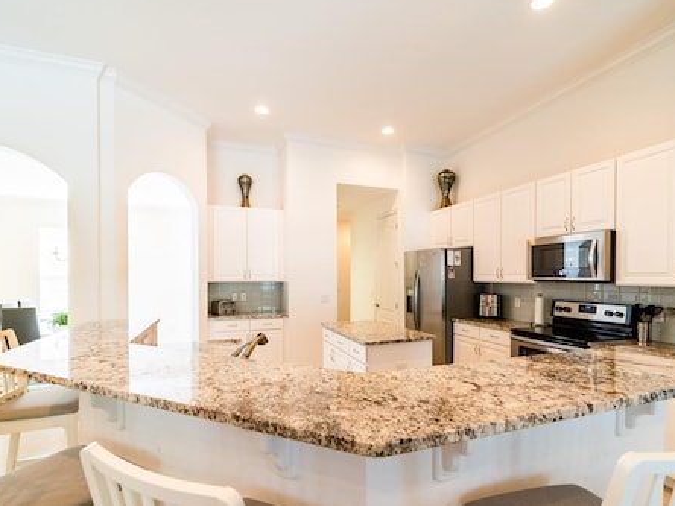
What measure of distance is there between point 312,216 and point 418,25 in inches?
98.1

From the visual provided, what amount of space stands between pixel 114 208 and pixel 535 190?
3.62 m

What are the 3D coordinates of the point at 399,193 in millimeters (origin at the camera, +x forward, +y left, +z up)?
(4838, -838, 759)

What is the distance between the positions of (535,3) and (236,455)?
2.87 meters

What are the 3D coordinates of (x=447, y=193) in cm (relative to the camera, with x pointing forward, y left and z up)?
(464, -143, 73)

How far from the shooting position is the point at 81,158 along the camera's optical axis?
3049mm

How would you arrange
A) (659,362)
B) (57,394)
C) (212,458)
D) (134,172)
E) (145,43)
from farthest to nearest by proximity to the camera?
(134,172)
(145,43)
(57,394)
(659,362)
(212,458)

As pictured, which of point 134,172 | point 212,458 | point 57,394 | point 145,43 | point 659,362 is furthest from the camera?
point 134,172

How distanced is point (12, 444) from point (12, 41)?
2.74 meters

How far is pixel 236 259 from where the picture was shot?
4.43 meters

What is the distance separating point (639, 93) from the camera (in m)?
2.70

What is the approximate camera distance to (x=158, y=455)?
1.21m

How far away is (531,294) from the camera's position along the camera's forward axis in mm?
3527

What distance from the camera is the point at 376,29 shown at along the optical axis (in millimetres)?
2555

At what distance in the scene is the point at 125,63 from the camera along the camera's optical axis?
3.08 metres

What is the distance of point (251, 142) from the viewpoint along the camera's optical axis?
15.6ft

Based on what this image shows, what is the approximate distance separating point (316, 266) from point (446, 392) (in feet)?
12.1

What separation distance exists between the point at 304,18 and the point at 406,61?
0.86 meters

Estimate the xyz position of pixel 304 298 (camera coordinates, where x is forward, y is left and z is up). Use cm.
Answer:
(446, 39, -59)

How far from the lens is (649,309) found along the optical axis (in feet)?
7.72

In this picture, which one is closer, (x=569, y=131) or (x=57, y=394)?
(x=57, y=394)

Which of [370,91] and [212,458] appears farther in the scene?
[370,91]
